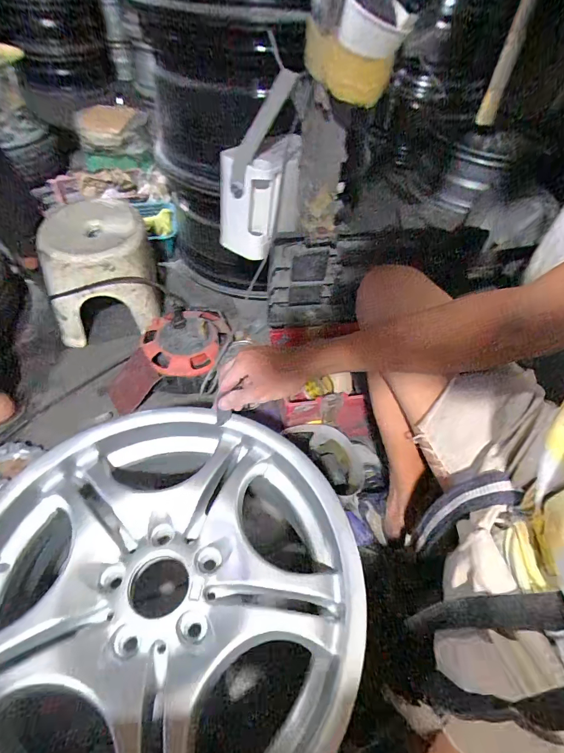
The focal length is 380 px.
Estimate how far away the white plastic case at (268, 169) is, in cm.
65.2
